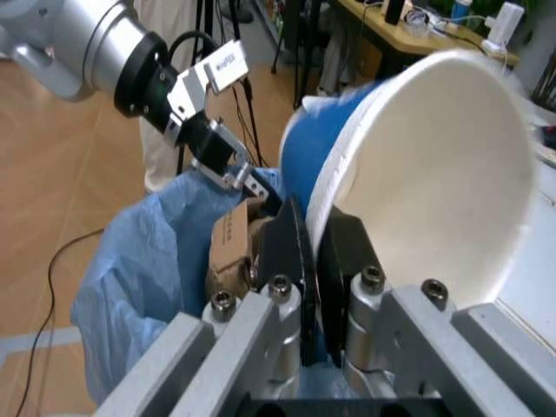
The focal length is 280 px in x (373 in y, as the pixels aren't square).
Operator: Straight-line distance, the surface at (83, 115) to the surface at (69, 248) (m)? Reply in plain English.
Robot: A straight line from the surface at (83, 115) to the surface at (69, 248) would be 0.85 metres long.
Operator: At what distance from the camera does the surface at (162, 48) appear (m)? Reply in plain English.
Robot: In this image, the depth of the surface at (162, 48) is roughly 0.30 metres.
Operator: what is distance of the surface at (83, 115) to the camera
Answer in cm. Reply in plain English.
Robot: The range from the camera to the surface at (83, 115) is 173 centimetres.
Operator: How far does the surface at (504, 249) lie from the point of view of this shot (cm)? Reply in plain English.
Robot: The camera sees the surface at (504, 249) at a depth of 15 centimetres.
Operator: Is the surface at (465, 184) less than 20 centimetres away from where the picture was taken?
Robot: Yes
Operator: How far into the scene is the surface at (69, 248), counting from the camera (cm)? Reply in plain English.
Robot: The estimated depth of the surface at (69, 248) from the camera is 118 centimetres.
